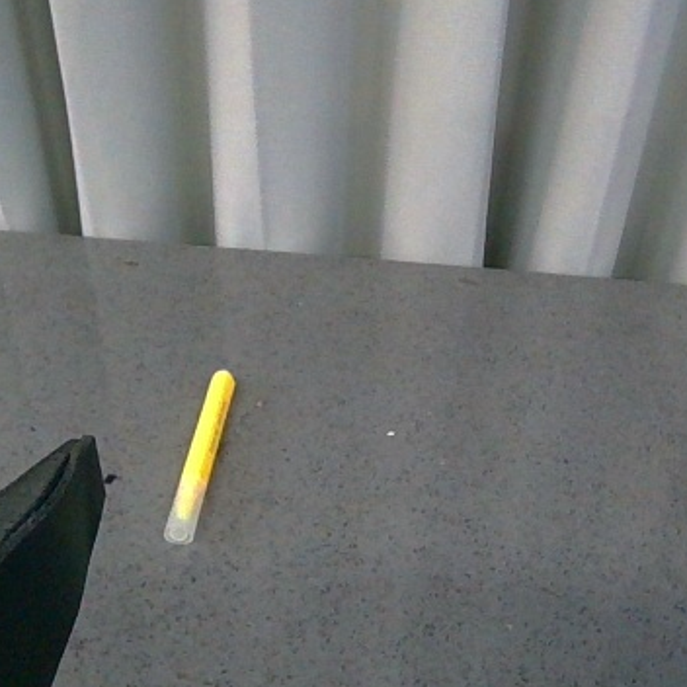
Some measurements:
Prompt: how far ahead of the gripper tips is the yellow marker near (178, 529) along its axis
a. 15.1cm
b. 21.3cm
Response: b

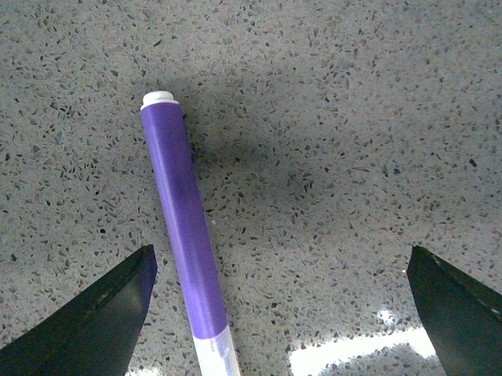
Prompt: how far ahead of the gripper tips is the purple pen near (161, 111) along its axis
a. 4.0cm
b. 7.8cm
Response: a

